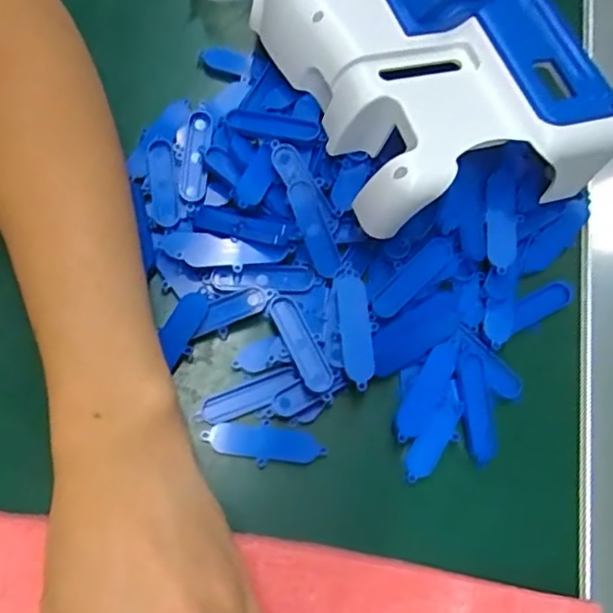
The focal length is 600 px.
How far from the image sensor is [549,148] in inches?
11.29

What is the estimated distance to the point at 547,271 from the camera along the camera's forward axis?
0.332 metres

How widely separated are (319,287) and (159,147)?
4.65 inches

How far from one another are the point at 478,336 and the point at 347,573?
5.19 inches

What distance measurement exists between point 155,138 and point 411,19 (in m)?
0.146

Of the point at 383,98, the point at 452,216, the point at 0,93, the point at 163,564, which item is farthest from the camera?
the point at 452,216

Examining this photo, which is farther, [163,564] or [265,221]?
[265,221]

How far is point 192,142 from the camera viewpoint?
1.068 feet

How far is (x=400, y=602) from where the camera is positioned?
0.263m

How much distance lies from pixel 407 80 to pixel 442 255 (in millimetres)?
86

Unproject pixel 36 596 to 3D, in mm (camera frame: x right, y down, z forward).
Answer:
(-117, 126, 245)

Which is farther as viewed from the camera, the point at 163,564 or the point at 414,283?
the point at 414,283

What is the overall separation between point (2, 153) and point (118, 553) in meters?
0.179

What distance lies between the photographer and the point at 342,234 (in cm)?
31.7

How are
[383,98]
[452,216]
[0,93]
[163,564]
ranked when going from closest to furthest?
1. [163,564]
2. [0,93]
3. [383,98]
4. [452,216]

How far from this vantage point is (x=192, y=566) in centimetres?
21.3

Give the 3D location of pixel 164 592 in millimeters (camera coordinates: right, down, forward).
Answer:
(-50, 100, 202)

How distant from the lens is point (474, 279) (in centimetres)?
31.8

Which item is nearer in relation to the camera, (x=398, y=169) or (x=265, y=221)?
(x=398, y=169)

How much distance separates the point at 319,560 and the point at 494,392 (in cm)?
12.0

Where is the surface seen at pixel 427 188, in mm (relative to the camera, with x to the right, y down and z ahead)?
(52, -51, 270)

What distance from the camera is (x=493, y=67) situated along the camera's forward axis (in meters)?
0.304

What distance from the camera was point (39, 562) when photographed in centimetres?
25.0
